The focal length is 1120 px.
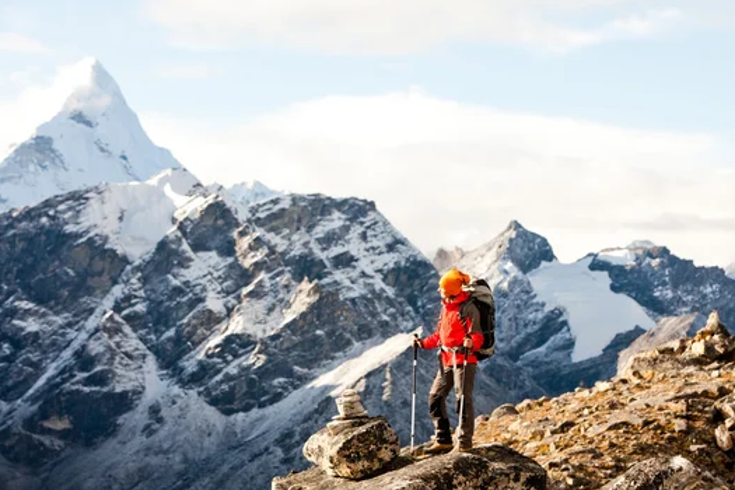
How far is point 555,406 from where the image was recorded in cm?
3475

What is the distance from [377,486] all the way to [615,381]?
16419mm

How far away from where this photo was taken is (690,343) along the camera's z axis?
37.3 m

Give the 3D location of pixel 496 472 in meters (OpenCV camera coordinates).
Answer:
(2.54, 4.49, 22.05)

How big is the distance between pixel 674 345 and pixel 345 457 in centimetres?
1765

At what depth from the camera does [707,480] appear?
19.3 metres

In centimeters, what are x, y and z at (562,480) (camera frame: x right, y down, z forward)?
(423, 513, 2427)

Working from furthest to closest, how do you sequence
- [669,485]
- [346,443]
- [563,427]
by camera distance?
[563,427] → [346,443] → [669,485]

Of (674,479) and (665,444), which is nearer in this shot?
(674,479)

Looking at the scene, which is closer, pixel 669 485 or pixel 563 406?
pixel 669 485

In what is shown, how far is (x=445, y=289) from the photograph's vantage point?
2515cm

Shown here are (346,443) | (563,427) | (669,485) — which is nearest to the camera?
(669,485)

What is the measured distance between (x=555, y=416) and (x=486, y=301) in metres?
8.20

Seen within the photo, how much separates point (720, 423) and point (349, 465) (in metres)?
9.98

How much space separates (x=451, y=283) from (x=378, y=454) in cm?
421

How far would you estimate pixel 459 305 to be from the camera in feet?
83.2

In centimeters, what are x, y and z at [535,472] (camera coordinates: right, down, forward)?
(339, 459, 2255)

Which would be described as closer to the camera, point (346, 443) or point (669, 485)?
point (669, 485)

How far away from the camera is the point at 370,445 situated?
78.0ft

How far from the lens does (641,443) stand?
26644 millimetres

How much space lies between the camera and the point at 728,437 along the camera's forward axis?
26.6m

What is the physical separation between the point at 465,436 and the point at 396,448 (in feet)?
5.28

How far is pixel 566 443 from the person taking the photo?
1092 inches
